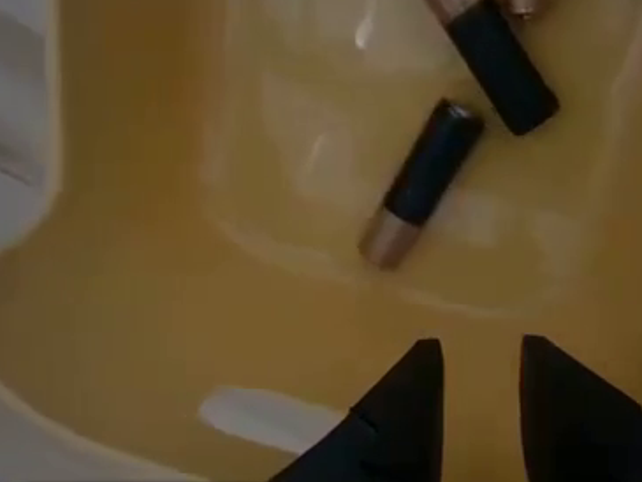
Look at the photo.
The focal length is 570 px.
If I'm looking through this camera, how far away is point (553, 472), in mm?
Estimated at 77 mm.

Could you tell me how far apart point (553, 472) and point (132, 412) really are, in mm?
Straight line: 93 mm.

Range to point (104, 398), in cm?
It's roughly 13.3 cm from the lens.

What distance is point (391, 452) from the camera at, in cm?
Approximately 6.2 cm.

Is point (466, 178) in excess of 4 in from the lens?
Yes

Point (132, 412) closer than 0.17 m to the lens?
Yes

